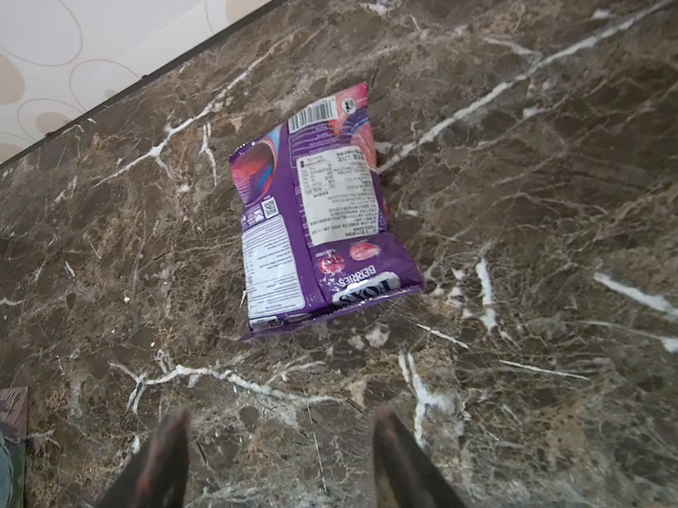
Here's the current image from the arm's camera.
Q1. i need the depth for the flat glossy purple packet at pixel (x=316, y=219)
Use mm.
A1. Approx. 232 millimeters

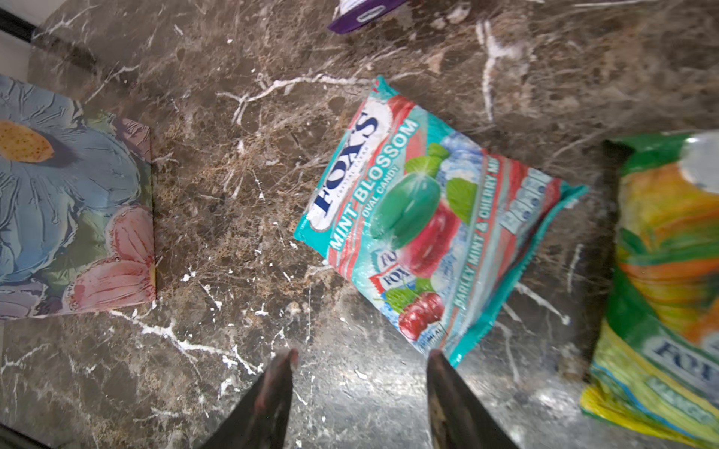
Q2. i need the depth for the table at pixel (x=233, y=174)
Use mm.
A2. Approx. 263 millimeters

